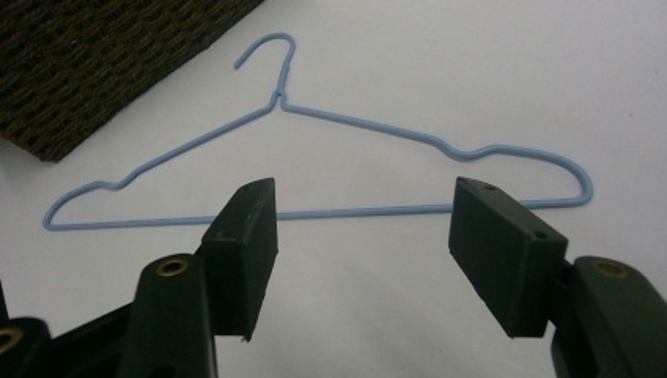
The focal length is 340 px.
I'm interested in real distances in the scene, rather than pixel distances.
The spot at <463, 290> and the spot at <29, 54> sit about 36 cm from each other.
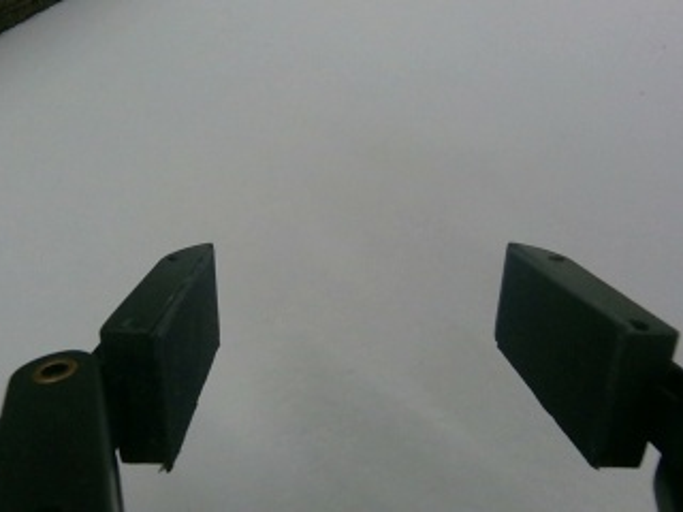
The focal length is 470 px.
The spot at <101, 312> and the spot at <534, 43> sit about 26 cm from each other.
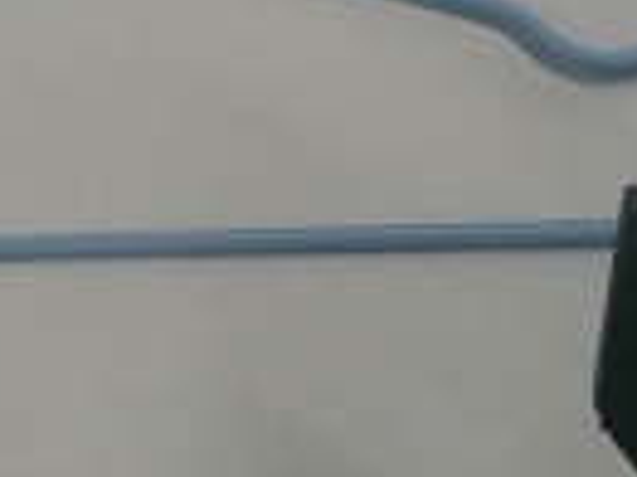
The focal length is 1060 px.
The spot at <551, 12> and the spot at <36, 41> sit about 11 cm from each other.
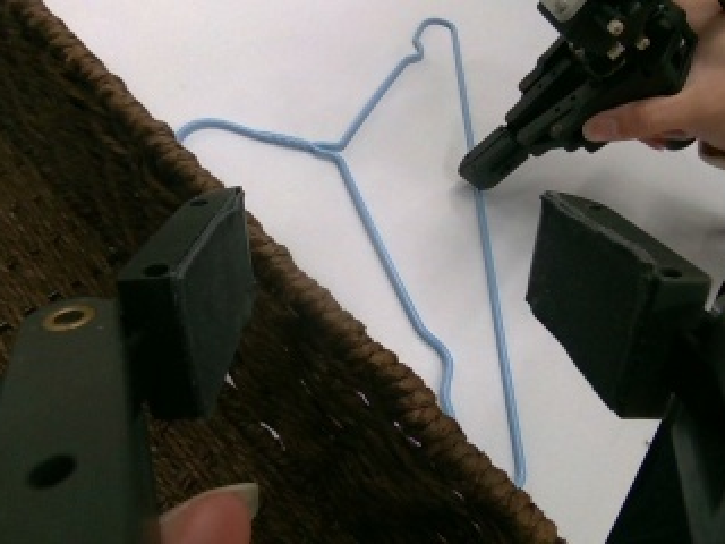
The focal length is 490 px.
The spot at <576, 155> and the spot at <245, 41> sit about 27 cm from each other.
